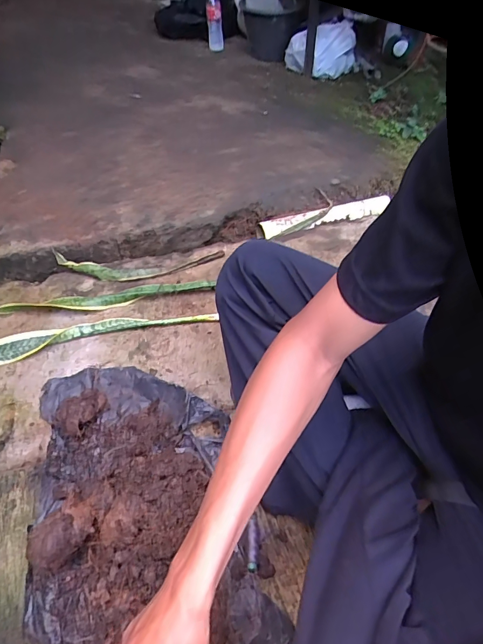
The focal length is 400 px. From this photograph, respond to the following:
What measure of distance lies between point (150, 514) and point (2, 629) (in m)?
0.216

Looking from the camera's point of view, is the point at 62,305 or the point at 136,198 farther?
the point at 136,198

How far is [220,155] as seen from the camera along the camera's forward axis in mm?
1273

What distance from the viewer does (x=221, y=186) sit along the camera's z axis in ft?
3.760

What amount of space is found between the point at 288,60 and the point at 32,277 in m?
1.285

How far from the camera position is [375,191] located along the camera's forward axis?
3.835 feet

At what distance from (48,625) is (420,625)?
0.434 m

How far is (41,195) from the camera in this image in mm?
1152

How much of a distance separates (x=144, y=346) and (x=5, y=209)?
2.192 ft

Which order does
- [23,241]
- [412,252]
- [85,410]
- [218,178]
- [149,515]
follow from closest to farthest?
[412,252]
[149,515]
[85,410]
[23,241]
[218,178]

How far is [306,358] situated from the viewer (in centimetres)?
36.6

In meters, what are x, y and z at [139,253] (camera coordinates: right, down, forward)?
(-0.276, -0.185, 1.075)

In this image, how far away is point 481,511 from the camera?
1.407 ft

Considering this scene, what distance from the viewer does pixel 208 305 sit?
2.716 feet

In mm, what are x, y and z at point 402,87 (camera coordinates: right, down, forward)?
(596, -866, 1461)

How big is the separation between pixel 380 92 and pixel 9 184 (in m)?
1.316

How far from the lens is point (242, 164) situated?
4.032 ft

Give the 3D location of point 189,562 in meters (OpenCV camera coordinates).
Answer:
(-0.043, 0.198, 0.326)

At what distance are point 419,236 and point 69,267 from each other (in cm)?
82.2

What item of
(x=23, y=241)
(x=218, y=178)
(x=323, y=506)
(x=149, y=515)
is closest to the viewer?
(x=323, y=506)

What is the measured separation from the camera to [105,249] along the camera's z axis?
3.387 ft

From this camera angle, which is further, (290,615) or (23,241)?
(23,241)

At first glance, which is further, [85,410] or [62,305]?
[62,305]
